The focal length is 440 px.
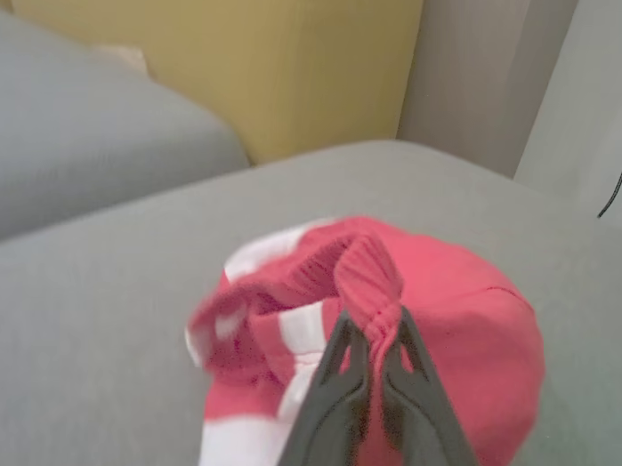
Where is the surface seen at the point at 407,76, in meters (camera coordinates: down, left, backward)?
(-0.294, -0.184, -0.833)

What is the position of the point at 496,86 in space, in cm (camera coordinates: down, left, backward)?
(-25.9, -32.6, -75.5)

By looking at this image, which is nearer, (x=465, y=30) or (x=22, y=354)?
(x=22, y=354)

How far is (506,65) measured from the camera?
0.731m

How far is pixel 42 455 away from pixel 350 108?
663mm

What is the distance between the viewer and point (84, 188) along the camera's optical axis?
0.557 meters

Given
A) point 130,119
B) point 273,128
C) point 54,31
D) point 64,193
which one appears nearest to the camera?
point 64,193

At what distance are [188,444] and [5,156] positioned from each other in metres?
0.458

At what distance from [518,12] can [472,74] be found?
0.119 meters

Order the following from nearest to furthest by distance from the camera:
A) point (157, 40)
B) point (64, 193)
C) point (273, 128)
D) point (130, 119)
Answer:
point (64, 193) → point (130, 119) → point (273, 128) → point (157, 40)

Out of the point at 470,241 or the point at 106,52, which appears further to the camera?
the point at 106,52

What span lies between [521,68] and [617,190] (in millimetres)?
352

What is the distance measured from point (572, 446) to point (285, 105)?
0.607m

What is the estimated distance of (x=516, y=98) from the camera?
81.4 centimetres

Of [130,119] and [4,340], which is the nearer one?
[4,340]

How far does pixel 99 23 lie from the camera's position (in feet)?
3.289

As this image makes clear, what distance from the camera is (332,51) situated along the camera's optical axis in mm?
672

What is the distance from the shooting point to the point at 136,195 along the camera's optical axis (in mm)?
599

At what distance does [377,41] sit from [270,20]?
0.177m

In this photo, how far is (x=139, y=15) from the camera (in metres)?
0.887

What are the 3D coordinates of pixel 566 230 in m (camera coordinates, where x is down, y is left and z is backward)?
(-0.004, -0.285, -0.454)

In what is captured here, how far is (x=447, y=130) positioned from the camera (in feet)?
2.768

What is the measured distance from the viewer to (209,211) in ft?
1.277
